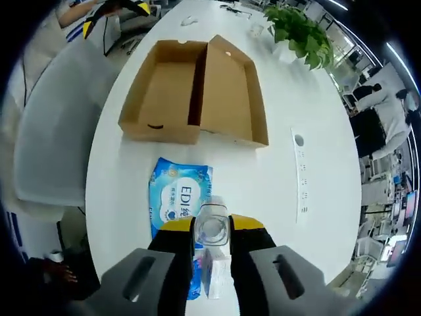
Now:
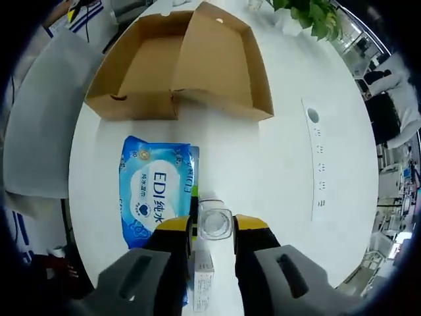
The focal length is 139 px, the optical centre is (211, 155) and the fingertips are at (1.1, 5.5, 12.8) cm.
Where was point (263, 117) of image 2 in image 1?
[260, 146]
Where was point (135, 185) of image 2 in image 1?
[165, 197]
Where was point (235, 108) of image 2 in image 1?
[242, 141]
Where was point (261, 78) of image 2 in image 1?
[260, 113]
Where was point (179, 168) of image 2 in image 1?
[200, 184]
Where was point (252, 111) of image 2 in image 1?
[252, 143]
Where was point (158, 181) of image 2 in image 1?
[184, 193]
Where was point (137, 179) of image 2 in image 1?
[167, 191]
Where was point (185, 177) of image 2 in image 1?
[205, 190]
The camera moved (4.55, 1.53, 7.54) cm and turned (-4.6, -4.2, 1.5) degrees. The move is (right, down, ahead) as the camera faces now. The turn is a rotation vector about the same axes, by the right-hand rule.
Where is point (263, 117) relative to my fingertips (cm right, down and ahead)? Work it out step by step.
In image 1: (260, 146)
Lens distortion: too large to triangulate
Depth by eye ≈ 21.1 cm
Right of the camera ≈ 8.6 cm
Down from the camera ≈ -6.3 cm
From the fingertips = (right, down, depth) - fingertips = (8.6, -6.3, 21.1) - (1.1, 5.5, 12.8) = (7.5, -11.8, 8.3) cm
Is that point where the fingertips would close? no
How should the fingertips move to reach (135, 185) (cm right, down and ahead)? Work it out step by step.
In image 1: (165, 197)
Lens distortion: too large to triangulate
Depth by eye ≈ 18.0 cm
Right of the camera ≈ -11.2 cm
Down from the camera ≈ 4.5 cm
From the fingertips = (right, down, depth) - fingertips = (-11.2, 4.5, 18.0) - (1.1, 5.5, 12.8) = (-12.3, -1.0, 5.2) cm
Is that point where the fingertips would close? no
